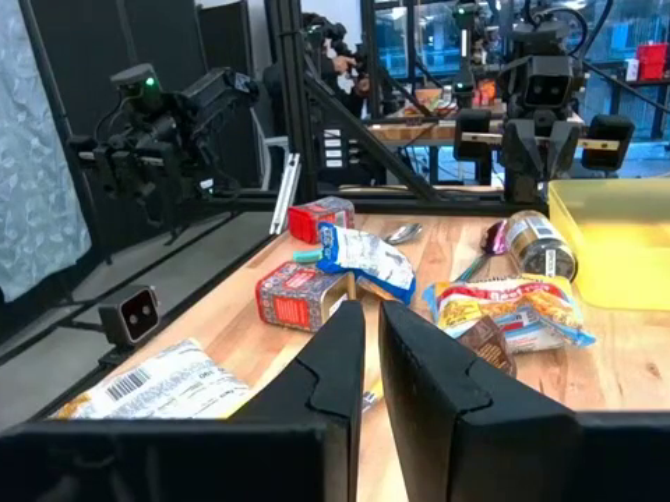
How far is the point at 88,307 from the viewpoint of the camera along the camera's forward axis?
2.453 m

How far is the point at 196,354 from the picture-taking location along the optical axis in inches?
14.20

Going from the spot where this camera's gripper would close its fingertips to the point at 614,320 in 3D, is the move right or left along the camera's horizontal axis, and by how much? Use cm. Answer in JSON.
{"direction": "right", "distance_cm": 25.0}

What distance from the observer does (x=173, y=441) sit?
36 mm

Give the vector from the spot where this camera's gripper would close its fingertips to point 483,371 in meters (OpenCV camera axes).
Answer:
(0.013, 0.001, -0.037)

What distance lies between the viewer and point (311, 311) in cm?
43.1

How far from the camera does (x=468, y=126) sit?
0.543 meters

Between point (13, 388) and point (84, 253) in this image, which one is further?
point (84, 253)

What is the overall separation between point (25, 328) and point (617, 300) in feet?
8.546

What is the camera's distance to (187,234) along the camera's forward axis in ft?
11.258

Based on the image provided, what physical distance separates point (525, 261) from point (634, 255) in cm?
9.7

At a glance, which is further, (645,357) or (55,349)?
(55,349)

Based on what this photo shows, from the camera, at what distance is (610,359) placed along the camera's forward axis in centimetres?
37.1

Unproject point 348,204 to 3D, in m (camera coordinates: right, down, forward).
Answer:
(0.020, -0.071, 0.693)

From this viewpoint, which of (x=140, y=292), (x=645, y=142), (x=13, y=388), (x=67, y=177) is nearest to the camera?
(x=140, y=292)

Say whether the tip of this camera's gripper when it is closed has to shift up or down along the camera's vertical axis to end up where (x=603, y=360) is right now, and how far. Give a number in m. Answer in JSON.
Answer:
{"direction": "down", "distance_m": 0.072}

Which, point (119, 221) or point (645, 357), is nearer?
point (645, 357)

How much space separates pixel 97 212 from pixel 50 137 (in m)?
0.557

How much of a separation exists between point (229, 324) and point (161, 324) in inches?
2.96

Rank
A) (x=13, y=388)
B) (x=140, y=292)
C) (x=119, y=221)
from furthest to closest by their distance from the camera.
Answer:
(x=119, y=221) > (x=13, y=388) > (x=140, y=292)

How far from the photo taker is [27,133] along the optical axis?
2270 mm

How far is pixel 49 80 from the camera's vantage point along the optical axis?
2.398 metres

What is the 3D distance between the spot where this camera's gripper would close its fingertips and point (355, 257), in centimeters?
36.8

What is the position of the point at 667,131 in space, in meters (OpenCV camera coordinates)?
(2.713, -0.973, 3.661)

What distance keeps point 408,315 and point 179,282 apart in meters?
2.730

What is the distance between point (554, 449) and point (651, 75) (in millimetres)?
3910

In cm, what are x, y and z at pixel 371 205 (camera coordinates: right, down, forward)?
(6.3, -7.8, 78.0)
